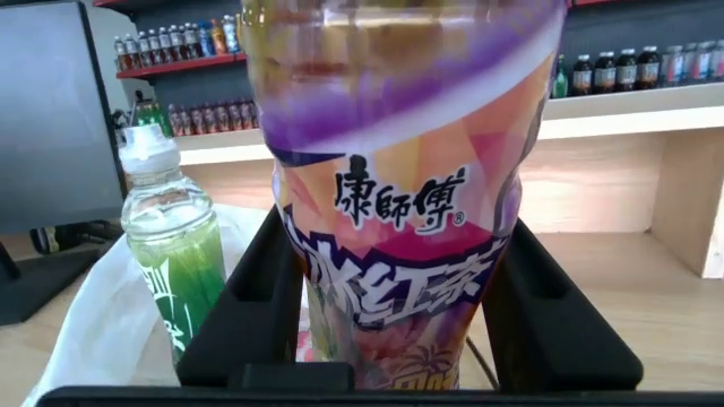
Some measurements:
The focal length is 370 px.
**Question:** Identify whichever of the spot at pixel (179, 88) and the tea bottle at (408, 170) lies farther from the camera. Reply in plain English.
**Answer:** My answer is the spot at pixel (179, 88).

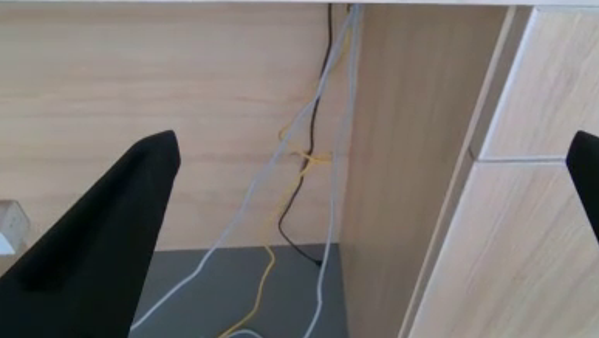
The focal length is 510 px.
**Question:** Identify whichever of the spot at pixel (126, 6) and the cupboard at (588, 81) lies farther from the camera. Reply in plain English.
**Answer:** My answer is the spot at pixel (126, 6).

